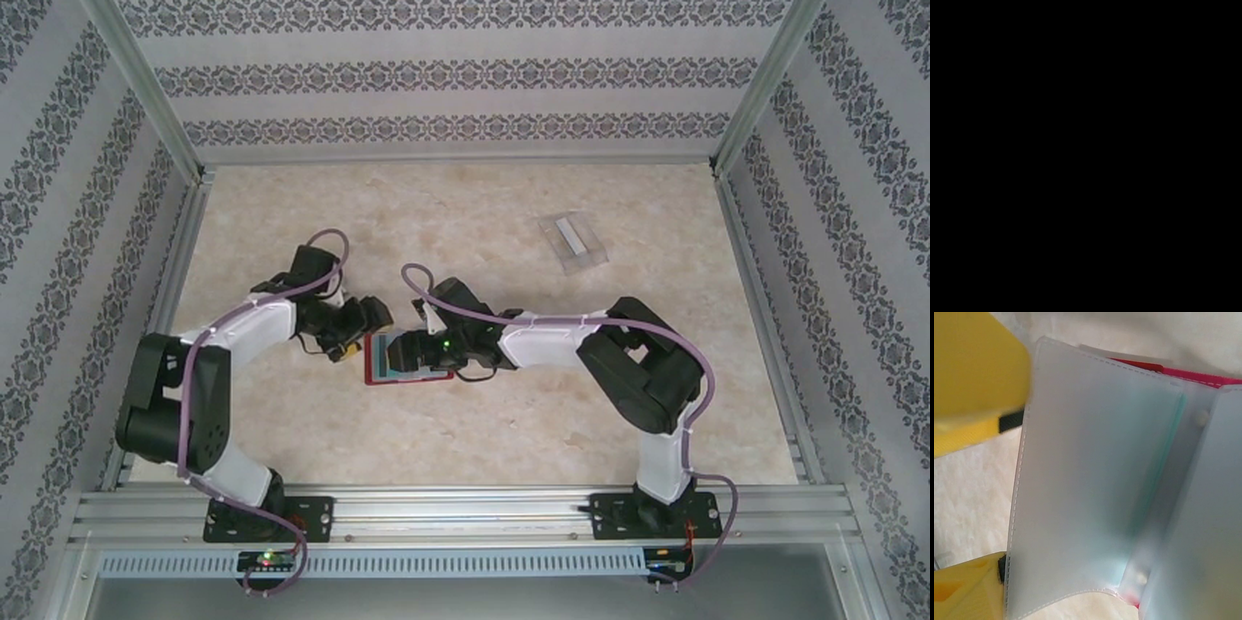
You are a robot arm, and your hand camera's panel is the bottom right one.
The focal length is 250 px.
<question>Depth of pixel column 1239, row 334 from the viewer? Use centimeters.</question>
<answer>I'd say 8.5 cm.</answer>
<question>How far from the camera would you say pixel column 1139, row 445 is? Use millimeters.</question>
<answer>Maybe 101 mm.</answer>
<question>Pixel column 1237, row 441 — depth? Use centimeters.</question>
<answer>The depth is 7.9 cm.</answer>
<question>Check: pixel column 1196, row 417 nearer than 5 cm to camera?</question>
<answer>no</answer>
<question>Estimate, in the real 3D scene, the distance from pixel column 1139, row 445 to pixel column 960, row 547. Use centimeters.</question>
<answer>They're about 23.9 cm apart.</answer>
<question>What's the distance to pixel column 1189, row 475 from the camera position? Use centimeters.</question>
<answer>9.2 cm or so.</answer>
